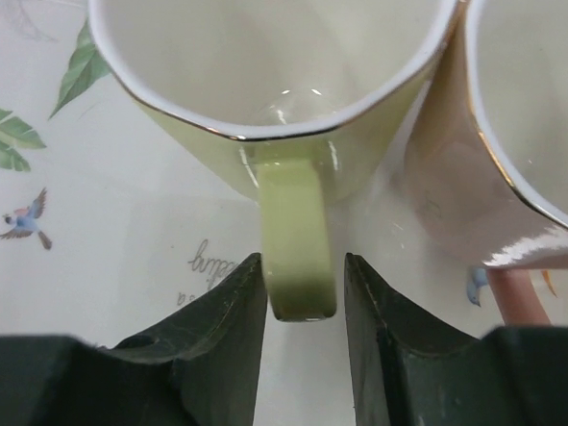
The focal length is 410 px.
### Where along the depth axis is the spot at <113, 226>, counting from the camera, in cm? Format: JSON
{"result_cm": 20.7}

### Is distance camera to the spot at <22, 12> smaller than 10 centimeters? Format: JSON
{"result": false}

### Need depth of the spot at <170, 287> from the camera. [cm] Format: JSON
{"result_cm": 19.8}

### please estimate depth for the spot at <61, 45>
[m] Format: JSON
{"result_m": 0.229}

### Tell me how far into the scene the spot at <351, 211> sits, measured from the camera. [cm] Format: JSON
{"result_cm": 19.2}

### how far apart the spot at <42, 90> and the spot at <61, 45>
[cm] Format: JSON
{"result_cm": 2.7}

